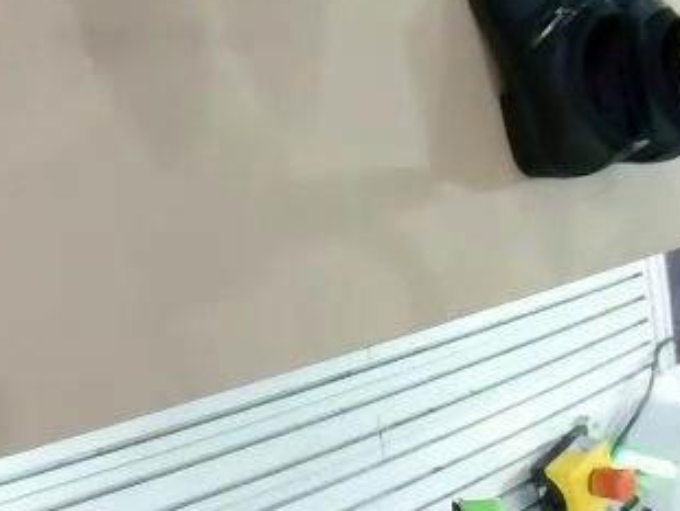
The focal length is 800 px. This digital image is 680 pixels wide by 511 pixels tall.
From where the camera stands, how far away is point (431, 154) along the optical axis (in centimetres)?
58.1

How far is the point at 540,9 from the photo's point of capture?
583 millimetres

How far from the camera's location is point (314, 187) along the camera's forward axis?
514mm

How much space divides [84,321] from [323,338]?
0.162m

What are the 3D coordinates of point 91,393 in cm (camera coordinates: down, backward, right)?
(7.5, -41.5, -13.5)

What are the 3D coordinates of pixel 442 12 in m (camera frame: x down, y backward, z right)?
(-0.189, -0.599, 0.082)

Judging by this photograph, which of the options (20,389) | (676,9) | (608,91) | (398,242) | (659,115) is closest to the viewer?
(20,389)

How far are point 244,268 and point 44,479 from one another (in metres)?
0.222

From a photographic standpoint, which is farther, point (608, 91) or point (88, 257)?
point (608, 91)

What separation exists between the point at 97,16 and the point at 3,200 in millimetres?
122

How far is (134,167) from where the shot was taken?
43.9 cm

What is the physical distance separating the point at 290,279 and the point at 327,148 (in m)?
0.092

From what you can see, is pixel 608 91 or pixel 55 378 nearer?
pixel 55 378

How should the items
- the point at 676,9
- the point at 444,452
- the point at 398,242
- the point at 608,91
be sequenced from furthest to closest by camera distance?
1. the point at 676,9
2. the point at 444,452
3. the point at 608,91
4. the point at 398,242

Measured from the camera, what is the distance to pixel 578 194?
690mm

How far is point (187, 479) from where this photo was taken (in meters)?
0.596

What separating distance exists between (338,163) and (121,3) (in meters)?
0.177

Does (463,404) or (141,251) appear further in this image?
(463,404)

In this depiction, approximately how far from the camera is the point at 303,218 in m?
0.508

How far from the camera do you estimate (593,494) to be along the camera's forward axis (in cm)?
80.7

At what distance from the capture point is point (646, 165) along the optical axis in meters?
0.769

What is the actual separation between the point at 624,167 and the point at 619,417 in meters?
0.358

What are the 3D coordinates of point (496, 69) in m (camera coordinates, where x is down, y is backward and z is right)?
(-0.152, -0.633, 0.130)
